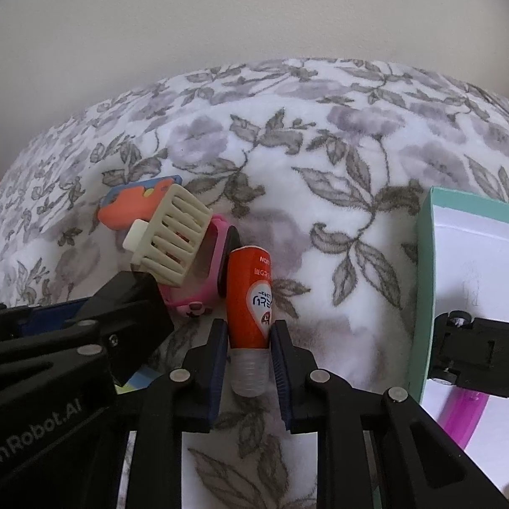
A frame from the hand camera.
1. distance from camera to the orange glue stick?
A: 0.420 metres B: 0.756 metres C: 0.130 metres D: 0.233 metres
C
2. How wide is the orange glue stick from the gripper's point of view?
0.021 metres
